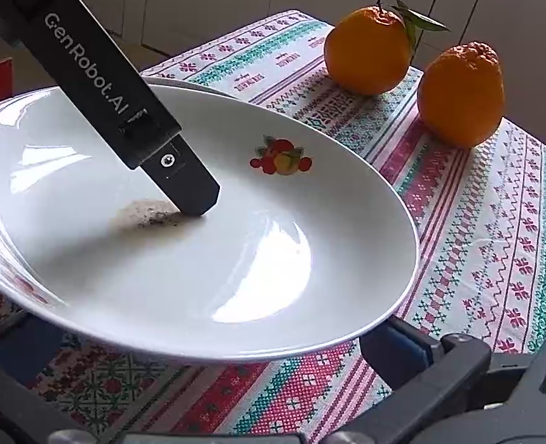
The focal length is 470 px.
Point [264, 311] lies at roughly 0.15 meters from the camera.
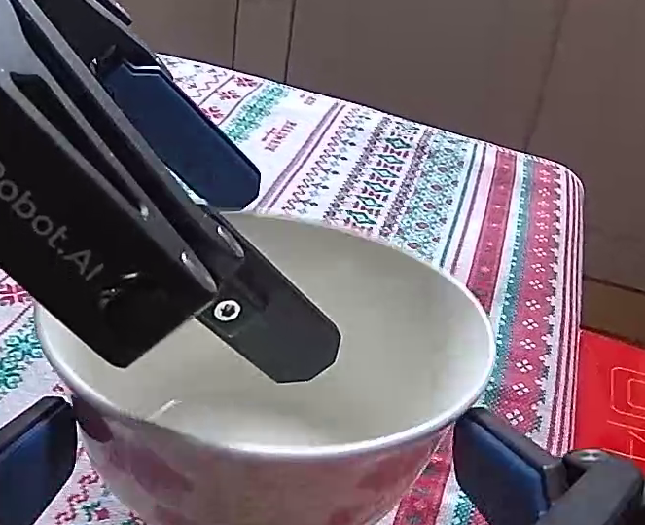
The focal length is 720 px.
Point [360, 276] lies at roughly 0.19 meters from the camera.
